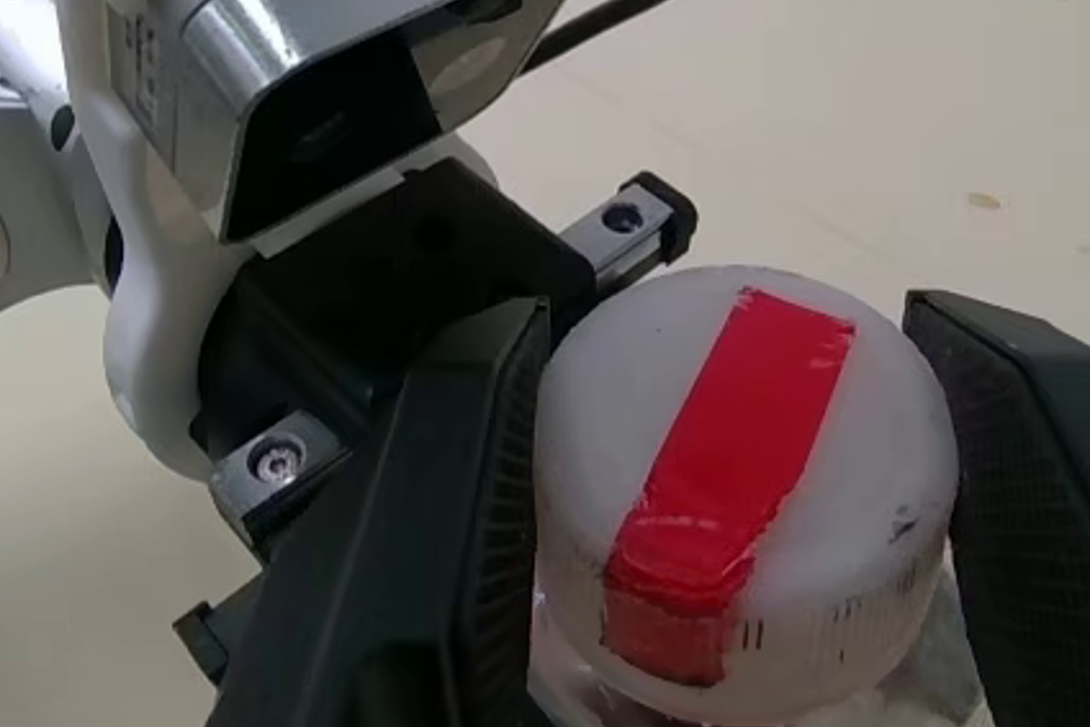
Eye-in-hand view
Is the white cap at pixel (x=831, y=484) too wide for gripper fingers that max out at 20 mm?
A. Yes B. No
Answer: A
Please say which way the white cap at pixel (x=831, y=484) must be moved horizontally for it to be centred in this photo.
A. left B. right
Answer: A
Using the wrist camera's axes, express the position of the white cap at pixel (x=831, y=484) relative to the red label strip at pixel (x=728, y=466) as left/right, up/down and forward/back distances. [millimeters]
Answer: right: 8 mm, down: 1 mm and back: 1 mm
